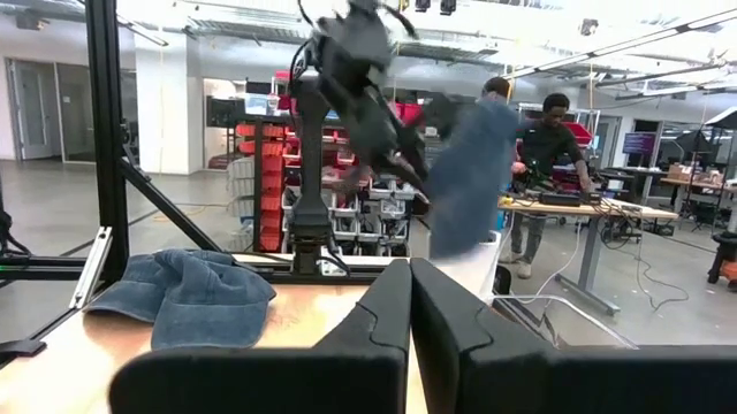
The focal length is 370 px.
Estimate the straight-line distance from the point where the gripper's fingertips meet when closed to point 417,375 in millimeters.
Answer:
446

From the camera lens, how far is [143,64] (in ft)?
16.17

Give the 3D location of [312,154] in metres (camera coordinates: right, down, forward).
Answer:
(-0.112, -0.107, 0.732)

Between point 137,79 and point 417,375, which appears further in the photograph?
point 137,79

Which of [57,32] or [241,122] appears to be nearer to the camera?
[241,122]

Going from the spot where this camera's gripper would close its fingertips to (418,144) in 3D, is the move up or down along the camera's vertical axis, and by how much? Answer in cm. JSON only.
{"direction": "up", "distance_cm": 9.9}

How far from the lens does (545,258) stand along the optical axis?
3.90 m

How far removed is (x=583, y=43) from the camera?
4883mm

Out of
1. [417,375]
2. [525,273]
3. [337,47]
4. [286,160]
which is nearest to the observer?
[337,47]

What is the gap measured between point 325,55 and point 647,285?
4.00 m

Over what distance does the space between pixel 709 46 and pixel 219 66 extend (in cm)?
652.7

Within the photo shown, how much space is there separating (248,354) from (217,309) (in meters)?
0.57

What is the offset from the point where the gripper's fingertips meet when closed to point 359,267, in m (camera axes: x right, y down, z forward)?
(-0.033, 0.114, 0.742)

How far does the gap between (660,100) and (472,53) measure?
2.70 meters

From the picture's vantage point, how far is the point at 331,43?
40.6 centimetres

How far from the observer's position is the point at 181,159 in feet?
17.16

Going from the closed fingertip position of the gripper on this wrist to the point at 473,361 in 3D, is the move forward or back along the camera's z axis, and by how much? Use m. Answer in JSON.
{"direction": "back", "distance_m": 0.053}

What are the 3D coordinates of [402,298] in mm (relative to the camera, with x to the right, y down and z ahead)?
(7, 19, 78)

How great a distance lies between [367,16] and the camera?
0.41 m

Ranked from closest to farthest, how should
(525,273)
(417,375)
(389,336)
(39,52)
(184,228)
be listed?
(389,336), (417,375), (184,228), (525,273), (39,52)

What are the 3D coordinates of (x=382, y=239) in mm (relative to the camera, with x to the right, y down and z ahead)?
(87, 202, 2474)

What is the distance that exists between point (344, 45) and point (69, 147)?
253.51 inches

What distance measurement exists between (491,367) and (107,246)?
78.7cm

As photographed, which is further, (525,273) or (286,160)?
(525,273)

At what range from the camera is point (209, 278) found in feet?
1.87

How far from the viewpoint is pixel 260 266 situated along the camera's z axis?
2.648ft

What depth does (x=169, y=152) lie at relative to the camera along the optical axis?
16.992 feet
